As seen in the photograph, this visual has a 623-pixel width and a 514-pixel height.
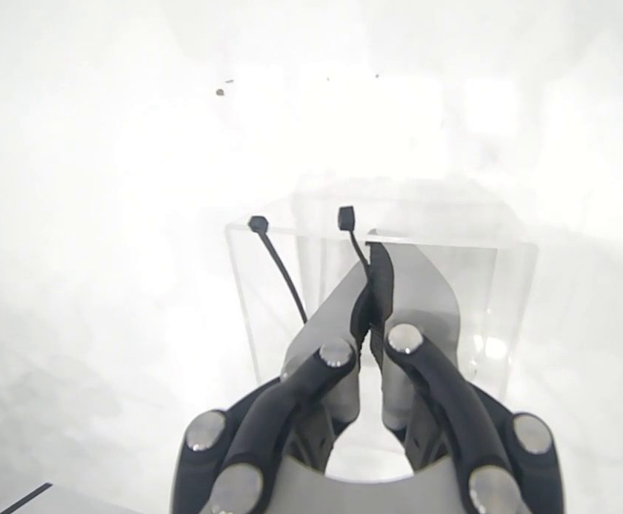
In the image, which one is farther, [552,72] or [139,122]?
[139,122]

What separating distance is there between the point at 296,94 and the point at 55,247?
0.549ft

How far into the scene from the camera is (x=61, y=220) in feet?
0.658

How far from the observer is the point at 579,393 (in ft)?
0.420

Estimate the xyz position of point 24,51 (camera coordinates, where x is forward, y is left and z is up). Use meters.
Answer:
(0.163, 0.113, 0.084)

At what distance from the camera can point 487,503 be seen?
55 mm

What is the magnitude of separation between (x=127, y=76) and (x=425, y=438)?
167 millimetres

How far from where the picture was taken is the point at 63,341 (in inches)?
10.00

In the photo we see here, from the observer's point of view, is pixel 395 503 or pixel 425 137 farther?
pixel 425 137

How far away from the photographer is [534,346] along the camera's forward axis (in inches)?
5.04

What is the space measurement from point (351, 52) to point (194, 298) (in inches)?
5.54

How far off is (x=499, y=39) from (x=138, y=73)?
0.133m

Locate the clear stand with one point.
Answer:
(511,292)

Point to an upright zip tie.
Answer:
[348, 225]

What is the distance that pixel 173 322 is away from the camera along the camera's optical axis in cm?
20.6

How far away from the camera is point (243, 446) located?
0.218 ft

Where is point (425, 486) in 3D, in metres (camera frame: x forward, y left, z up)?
(0.062, -0.023, -0.046)

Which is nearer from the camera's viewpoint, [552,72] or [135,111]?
[552,72]

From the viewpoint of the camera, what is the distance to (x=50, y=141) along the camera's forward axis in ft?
0.589
